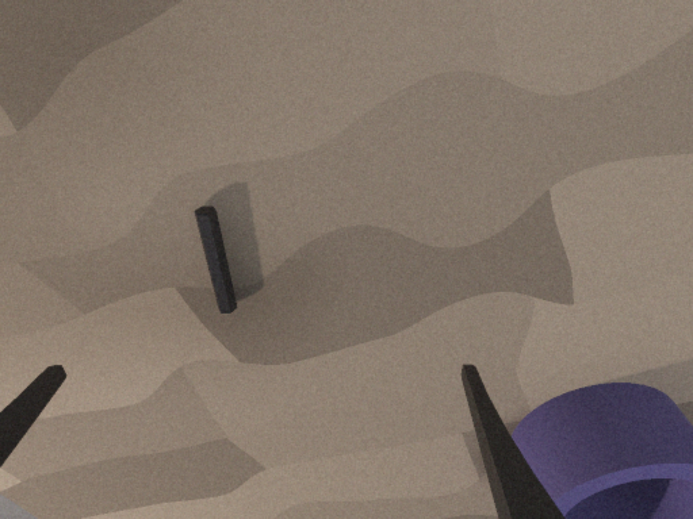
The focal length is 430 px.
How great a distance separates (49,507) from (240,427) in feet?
0.591

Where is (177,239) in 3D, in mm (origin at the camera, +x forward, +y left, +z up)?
(187, 74, 9)

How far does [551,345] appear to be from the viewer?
0.224m

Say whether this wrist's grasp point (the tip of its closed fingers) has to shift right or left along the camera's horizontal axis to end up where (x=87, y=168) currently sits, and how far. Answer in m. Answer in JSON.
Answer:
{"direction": "left", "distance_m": 0.080}

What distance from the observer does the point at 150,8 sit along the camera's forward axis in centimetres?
13.9

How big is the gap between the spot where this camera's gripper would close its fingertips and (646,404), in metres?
0.222

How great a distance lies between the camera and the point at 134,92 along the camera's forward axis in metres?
0.153

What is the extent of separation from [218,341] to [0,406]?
14.5 centimetres

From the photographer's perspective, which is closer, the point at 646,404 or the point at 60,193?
the point at 60,193

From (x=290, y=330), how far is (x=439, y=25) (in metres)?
0.150

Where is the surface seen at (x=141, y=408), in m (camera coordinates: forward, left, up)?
(0.251, 0.121, -0.088)

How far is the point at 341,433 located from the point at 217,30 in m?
0.226

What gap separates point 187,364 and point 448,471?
188 millimetres

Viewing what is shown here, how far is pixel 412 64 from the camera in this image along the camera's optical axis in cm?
14.8

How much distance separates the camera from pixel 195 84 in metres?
0.151

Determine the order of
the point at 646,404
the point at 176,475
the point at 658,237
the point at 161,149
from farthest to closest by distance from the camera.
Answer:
1. the point at 176,475
2. the point at 646,404
3. the point at 658,237
4. the point at 161,149

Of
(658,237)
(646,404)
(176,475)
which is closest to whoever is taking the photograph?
(658,237)

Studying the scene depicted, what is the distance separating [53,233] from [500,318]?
0.690 feet

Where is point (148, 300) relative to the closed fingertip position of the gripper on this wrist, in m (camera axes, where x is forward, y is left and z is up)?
(0.092, 0.073, 0.010)

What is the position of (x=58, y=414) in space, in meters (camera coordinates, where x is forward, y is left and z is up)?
(0.253, 0.171, -0.092)

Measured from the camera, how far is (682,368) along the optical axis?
0.234 meters

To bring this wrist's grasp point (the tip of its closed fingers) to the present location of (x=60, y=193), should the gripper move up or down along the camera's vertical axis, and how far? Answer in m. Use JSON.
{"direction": "up", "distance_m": 0.057}

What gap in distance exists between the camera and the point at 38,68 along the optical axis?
14.8 cm

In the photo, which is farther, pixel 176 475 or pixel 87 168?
pixel 176 475

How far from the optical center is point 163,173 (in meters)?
0.170

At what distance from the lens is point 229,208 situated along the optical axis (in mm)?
179

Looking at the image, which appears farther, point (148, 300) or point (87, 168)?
point (148, 300)
